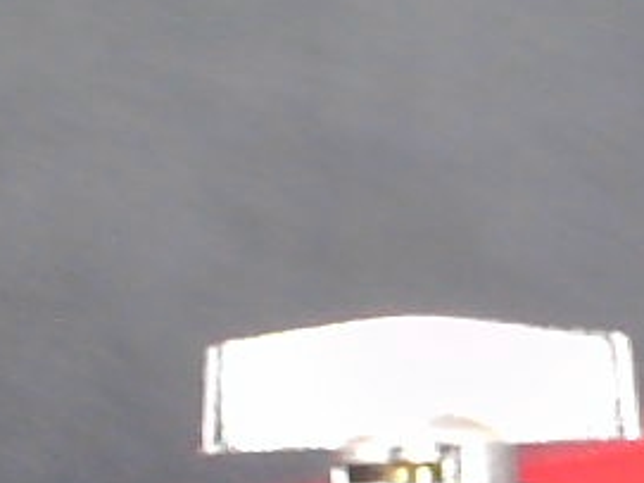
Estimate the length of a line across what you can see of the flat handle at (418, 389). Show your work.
Real span: about 1.2 cm
Opposite edges: (417, 318), (420, 432)
Span in pixels = sqrt((420 - 417)^2 + (432 - 318)^2) = 114 px
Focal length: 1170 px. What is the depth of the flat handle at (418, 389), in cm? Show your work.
Depth = focal length * real span / span in pixels = 1170 * 1.2 / 114 = 12.3 cm
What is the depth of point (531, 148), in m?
0.44
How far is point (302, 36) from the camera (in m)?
0.46
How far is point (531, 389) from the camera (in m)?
0.13
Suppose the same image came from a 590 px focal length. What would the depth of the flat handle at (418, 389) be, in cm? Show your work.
Depth = focal length * real span / span in pixels = 590 * 1.2 / 114 = 6.2 cm
